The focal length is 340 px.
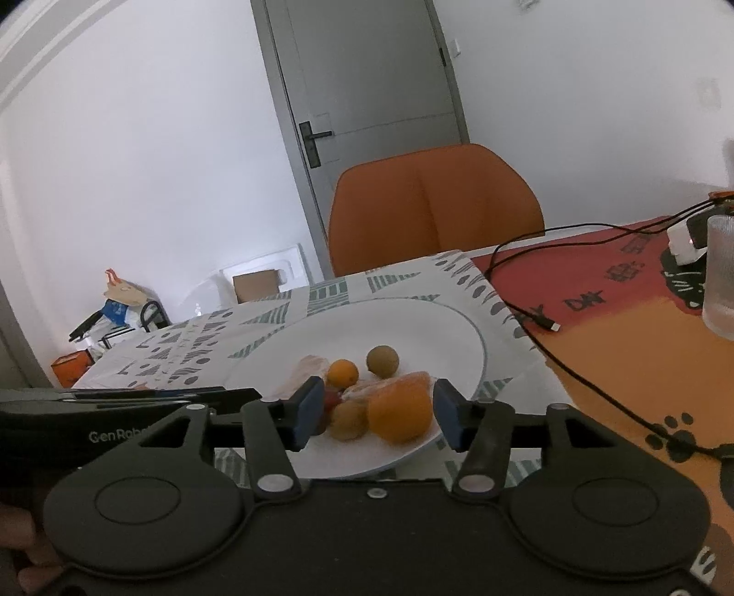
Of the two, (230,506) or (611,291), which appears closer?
(230,506)

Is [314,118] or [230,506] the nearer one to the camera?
[230,506]

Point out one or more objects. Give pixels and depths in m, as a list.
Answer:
- orange (400, 409): 0.184 m
- plate (441, 330): 0.272 m

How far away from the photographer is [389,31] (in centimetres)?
126.3

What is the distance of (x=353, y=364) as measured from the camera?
26.8 cm

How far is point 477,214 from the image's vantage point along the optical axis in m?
0.717

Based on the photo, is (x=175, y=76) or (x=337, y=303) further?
(x=175, y=76)

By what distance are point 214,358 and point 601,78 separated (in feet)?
3.077

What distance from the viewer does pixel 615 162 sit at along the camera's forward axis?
2.050ft

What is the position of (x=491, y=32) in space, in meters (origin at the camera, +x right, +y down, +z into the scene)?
(0.409, -0.975, 0.896)

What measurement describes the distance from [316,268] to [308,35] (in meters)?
1.200

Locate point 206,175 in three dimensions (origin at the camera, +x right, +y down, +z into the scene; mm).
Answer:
(-850, -634, 1468)

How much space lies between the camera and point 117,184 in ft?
4.588

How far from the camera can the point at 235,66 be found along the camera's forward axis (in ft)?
4.132

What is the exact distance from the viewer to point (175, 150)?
139.0cm

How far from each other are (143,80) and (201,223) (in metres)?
0.911

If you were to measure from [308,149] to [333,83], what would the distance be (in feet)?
1.147

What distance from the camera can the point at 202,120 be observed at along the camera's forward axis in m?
1.353
